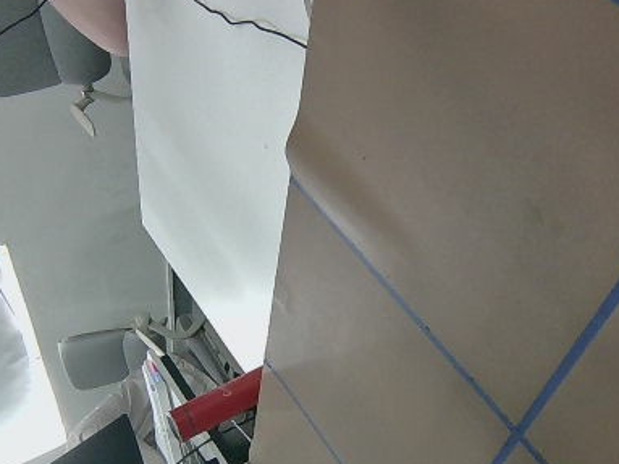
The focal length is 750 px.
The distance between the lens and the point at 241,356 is 5.2 feet.
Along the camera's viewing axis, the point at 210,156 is 4.5 feet out.
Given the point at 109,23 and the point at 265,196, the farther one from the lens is the point at 109,23.
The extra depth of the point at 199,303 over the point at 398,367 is 2.8 feet.
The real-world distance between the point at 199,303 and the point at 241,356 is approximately 0.6 feet.
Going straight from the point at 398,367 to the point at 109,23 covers 3.3 feet.
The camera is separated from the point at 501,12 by 1.8 feet.
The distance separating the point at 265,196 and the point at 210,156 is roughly 0.6 feet.
